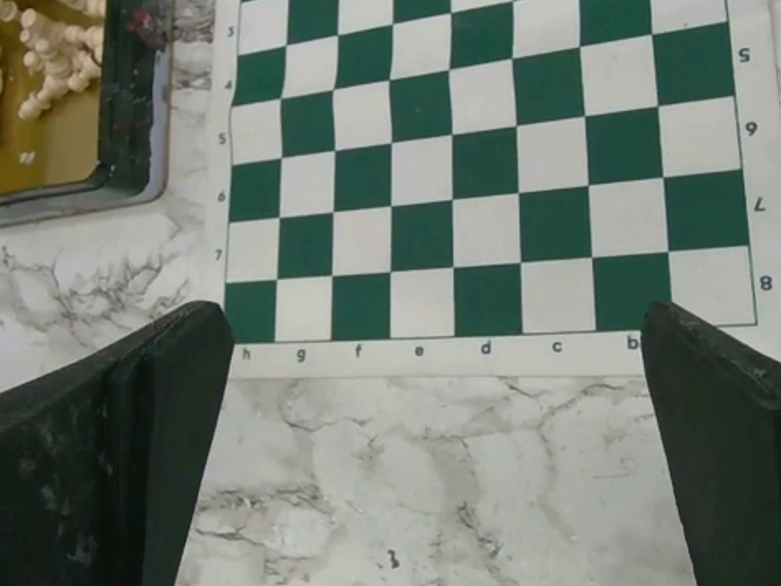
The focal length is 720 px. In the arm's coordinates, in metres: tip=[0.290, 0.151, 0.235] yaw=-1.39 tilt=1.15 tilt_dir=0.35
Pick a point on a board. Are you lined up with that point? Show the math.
Board: pixel (495, 134)
Spot straight below the gripper: (609, 368)
Offset right in the picture ≈ -0.052 m
Offset up in the picture ≈ 0.125 m
Picture right, in the arm's axes = (cos(yaw), sin(yaw)) = (cos(-1.39), sin(-1.39)) = (0.180, -0.984)
Picture up, in the arm's axes = (-sin(yaw), cos(yaw)) = (0.984, 0.180)
Move = offset right · picture right + offset up · picture up = -0.052 · (0.180, -0.984) + 0.125 · (0.984, 0.180) = (0.114, 0.074) m
Target = tip + move = (0.290, 0.151) + (0.114, 0.074) = (0.404, 0.225) m
Distance to move = √(0.114² + 0.074²) = 0.136 m
Lined up (within 0.02 m)? 0.136 ≥ 0.02, so no
